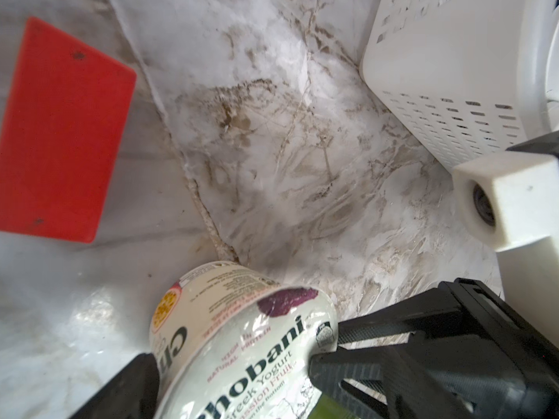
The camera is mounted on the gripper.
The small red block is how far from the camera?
Depth: 8 cm.
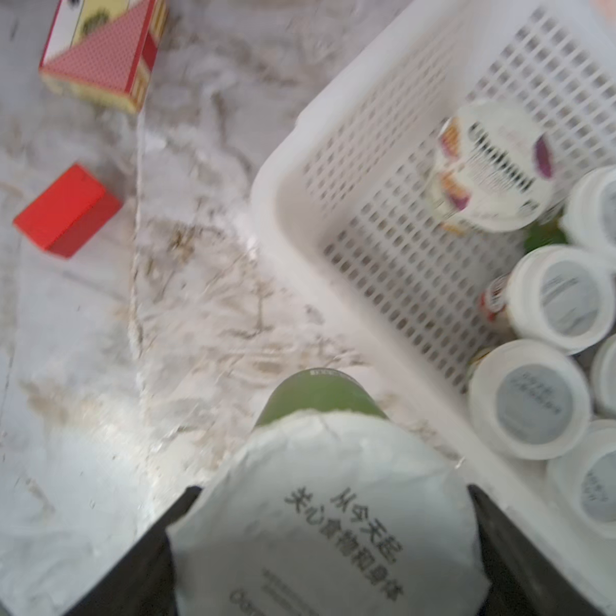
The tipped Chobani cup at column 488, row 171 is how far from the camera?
Depth: 25 cm.
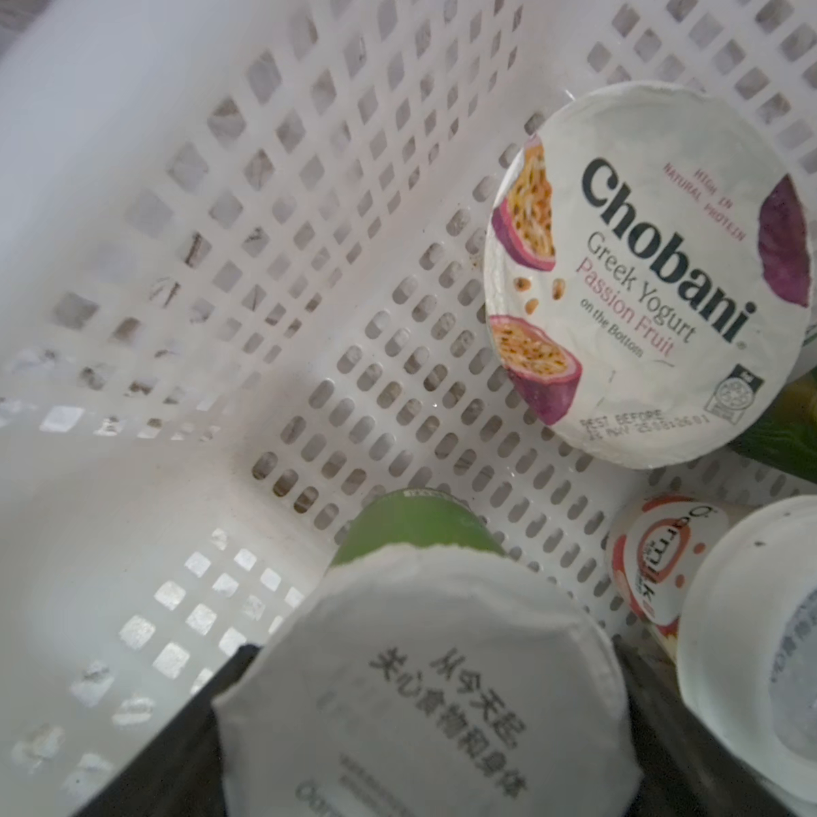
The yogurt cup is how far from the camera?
Depth: 7 cm.
